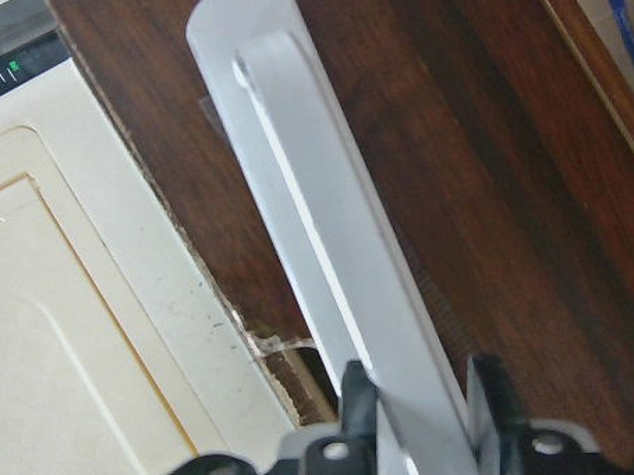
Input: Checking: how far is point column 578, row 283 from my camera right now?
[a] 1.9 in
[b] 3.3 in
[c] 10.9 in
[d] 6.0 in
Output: c
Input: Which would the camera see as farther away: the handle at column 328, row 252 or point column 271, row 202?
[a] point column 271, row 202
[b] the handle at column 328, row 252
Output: a
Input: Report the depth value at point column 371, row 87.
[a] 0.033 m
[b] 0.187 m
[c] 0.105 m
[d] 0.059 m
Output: b
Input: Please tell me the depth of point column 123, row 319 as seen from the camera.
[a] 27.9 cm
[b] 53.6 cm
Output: a
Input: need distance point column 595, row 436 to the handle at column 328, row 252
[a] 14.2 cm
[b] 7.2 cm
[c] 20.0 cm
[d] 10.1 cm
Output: c
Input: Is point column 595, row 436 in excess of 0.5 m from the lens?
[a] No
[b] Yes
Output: a
